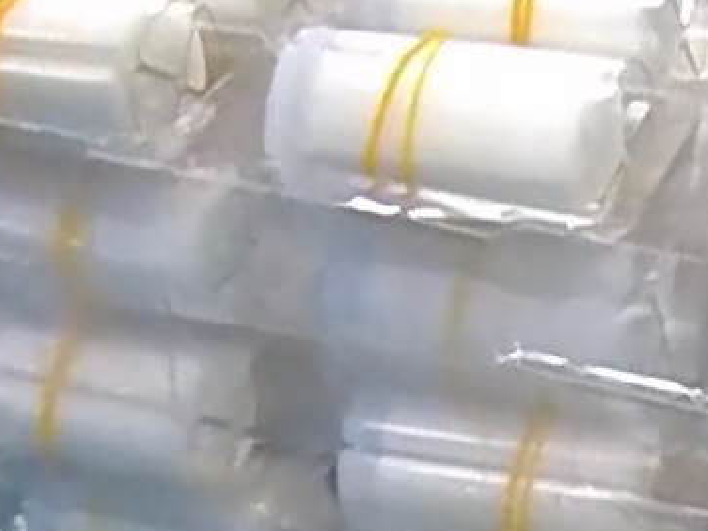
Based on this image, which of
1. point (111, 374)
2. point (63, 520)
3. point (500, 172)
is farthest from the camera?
point (63, 520)

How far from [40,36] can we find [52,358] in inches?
2.94

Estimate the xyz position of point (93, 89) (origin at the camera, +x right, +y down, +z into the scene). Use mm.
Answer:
(-54, -37, 316)

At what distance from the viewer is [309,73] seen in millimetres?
289

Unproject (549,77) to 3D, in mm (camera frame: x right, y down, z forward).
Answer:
(37, -36, 279)

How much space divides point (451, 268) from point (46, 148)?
0.332 feet

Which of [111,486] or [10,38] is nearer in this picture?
[10,38]

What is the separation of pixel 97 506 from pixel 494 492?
10.8cm

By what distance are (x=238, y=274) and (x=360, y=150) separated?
2.22 inches

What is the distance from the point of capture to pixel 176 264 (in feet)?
1.082

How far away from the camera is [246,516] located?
348 mm

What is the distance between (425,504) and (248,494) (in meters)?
0.050

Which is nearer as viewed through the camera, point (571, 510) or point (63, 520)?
point (571, 510)

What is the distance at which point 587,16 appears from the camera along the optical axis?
30.9 centimetres

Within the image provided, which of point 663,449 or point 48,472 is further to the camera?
point 48,472

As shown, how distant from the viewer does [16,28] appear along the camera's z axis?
0.323m

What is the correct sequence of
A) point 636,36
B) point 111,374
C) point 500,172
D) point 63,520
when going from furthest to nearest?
point 63,520 > point 111,374 > point 636,36 > point 500,172

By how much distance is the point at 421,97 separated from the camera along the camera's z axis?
278 mm

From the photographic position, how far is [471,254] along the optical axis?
11.81 inches

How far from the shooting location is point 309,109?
0.288 metres

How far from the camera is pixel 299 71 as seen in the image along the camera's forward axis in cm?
29.2

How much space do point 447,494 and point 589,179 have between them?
0.250ft

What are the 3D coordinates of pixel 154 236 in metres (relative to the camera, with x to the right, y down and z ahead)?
(-0.044, -0.006, 0.332)
